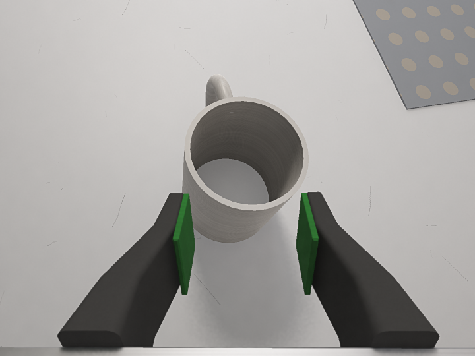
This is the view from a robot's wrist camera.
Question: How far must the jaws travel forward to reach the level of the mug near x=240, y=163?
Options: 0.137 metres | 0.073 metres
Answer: 0.137 metres

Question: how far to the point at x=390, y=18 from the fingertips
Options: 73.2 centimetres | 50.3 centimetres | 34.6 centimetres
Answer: 34.6 centimetres

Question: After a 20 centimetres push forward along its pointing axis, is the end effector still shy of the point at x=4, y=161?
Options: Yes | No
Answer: No

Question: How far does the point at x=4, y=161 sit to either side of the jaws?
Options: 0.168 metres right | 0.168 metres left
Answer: 0.168 metres left

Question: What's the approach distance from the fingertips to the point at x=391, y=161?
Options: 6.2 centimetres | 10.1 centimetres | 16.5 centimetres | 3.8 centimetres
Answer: 16.5 centimetres

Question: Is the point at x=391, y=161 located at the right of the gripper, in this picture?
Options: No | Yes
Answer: Yes

